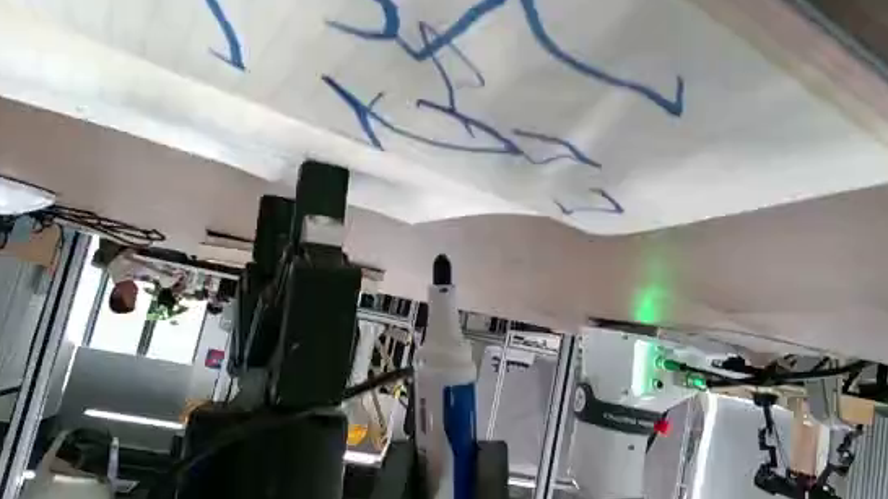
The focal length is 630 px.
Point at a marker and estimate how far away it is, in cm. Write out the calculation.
Location: (446, 376)
Opposite edges: (417, 443), (475, 443)
Size in pixels = 475 − 417 = 58 px
Actual size ≈ 1.3 cm
Depth = focal length × actual size ÷ size in pixels = 630 × 1.3 ÷ 58 = 14.1 cm
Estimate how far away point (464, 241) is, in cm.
45.3
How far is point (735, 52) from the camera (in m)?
0.12
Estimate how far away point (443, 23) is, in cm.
12.5
